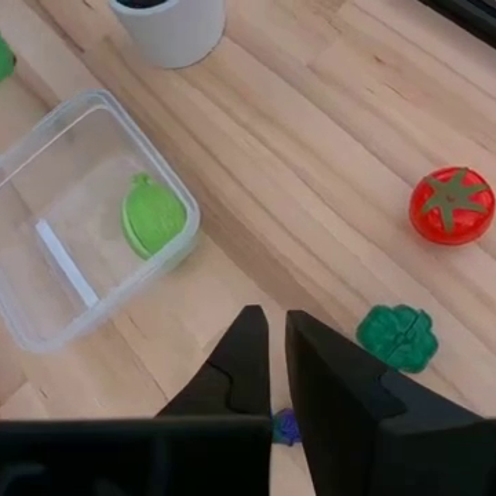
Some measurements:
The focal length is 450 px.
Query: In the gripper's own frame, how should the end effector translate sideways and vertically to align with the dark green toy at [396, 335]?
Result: 9.6 centimetres to the right / 9.2 centimetres down
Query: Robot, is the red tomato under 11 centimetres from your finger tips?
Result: no
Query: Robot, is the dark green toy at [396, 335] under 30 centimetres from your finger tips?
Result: yes
